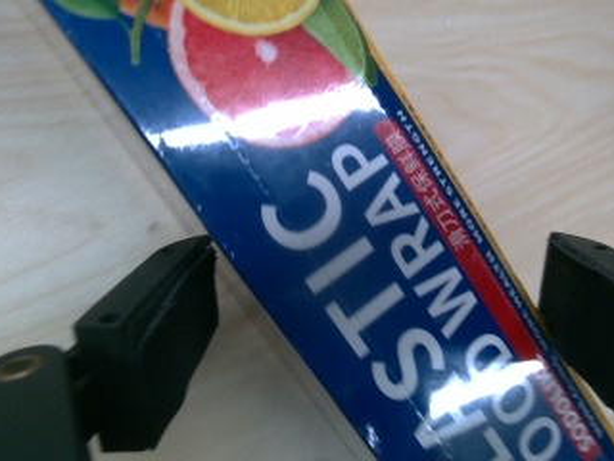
The carton at <363, 239> lies at roughly eight centimetres from the camera.
The distance separating the carton at <363, 239> and pixel <505, 62> is roughly thirteen centimetres.
The Euclidean distance from pixel <81, 235> to pixel <48, 202> measures one centimetre.
Of pixel <547, 388> and pixel <505, 62>, the one farther from the camera is pixel <505, 62>.
The Euclidean distance from pixel <547, 388> to pixel <229, 143> measures eight centimetres.
